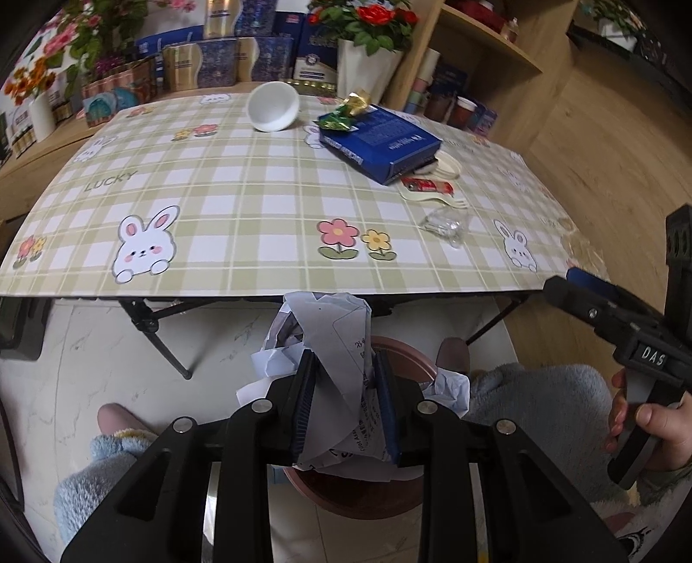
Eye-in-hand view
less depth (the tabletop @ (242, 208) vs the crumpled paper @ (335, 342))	the crumpled paper
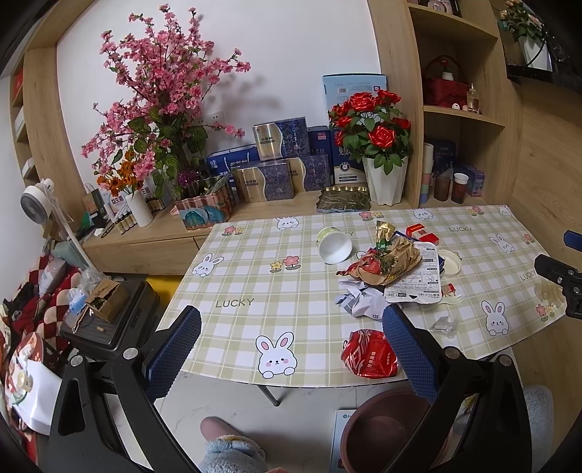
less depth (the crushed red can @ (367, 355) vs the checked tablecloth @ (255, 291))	the crushed red can
